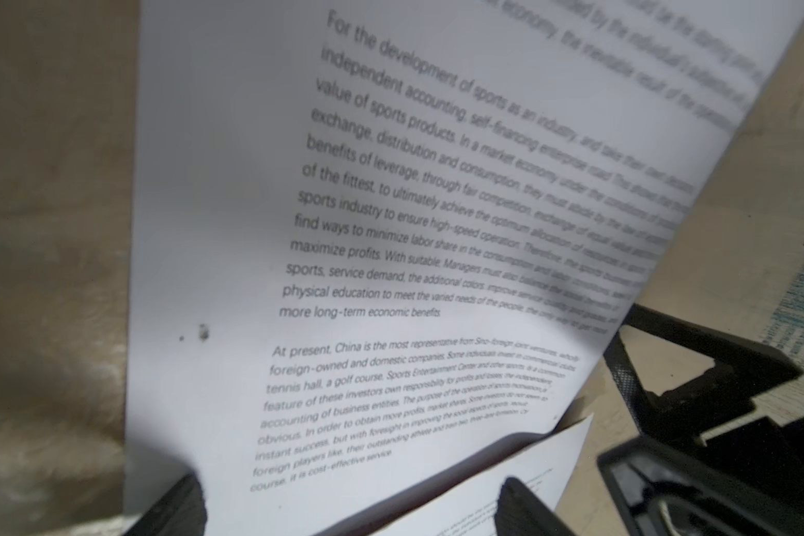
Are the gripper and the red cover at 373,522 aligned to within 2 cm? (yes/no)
No
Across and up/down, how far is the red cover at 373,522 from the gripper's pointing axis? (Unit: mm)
Right by 6 mm, then down by 46 mm
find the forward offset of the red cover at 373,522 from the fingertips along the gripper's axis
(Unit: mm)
24 mm
